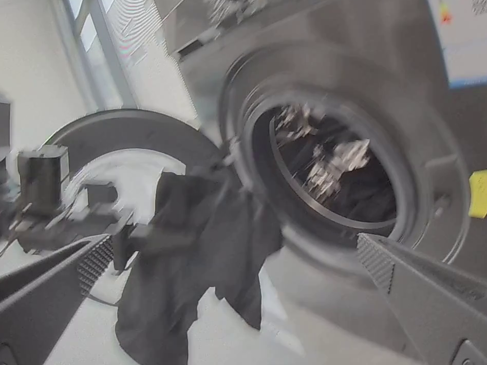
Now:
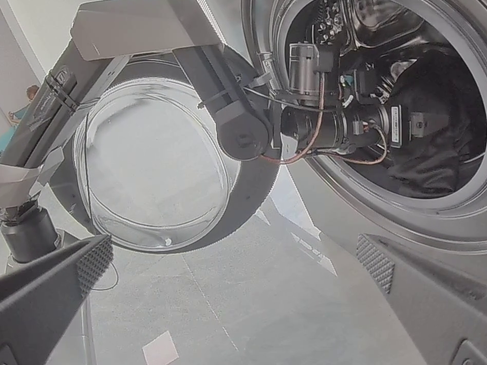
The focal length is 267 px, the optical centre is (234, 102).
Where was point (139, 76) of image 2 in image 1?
[126, 146]
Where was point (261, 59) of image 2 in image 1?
[229, 143]
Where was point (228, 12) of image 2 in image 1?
[207, 102]
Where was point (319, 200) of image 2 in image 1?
[275, 263]
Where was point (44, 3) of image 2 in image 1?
[9, 54]
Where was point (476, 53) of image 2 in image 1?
[380, 145]
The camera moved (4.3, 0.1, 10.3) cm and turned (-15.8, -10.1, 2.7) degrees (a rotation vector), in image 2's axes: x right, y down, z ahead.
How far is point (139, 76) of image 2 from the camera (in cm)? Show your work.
Match in image 1: (126, 146)
Lens distortion: too large to triangulate
Estimated depth ≈ 40.7 cm
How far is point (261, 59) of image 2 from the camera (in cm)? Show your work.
Match in image 1: (229, 143)
Lens distortion: small
With the camera's turn undone = (229, 143) rotated by (15.8, 10.1, -2.7) degrees = (277, 68)
Disparity in x = 277 - 261 = 16 px
Pixels from centre = 277 - 234 = 43 px
Depth = (focal length * move right - pixels from centre * move ahead) / disparity = (267 * 4.3 - 43 * 10.3) / 16 = (1148.1 - 442.9) / 16 = 705.2 / 16 = 44.1 cm
